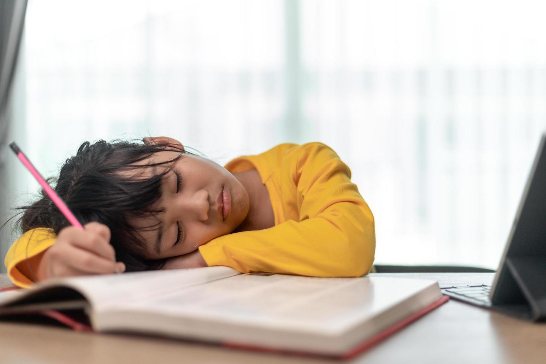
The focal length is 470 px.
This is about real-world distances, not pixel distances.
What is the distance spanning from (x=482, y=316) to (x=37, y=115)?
243 centimetres

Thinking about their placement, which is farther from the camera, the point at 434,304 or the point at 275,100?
the point at 275,100

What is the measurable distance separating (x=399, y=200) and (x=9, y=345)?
205cm

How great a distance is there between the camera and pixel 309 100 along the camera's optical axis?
7.47 feet

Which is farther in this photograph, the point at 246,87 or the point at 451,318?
the point at 246,87

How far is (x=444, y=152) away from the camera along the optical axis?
223 centimetres

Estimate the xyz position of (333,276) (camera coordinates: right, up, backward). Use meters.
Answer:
(0.08, -0.13, -0.63)

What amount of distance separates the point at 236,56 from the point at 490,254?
1552mm

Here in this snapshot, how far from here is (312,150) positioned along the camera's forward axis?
961 mm

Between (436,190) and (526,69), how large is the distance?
705mm

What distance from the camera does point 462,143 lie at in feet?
7.28

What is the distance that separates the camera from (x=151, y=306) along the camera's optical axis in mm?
366

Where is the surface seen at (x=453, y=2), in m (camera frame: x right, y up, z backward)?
(0.85, 0.84, -2.19)

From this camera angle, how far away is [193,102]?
2.31 m

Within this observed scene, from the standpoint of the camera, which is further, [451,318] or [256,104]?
[256,104]

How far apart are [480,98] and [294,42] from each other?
3.03 feet

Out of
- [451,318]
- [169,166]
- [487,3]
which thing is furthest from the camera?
[487,3]

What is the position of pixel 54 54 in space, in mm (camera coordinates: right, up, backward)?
(-1105, 648, -2367)

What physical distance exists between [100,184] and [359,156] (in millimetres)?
1661

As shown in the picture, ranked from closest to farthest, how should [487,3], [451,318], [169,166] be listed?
1. [451,318]
2. [169,166]
3. [487,3]

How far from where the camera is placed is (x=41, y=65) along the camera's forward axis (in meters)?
2.38

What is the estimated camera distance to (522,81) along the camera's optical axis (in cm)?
221

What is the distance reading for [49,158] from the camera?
236 cm
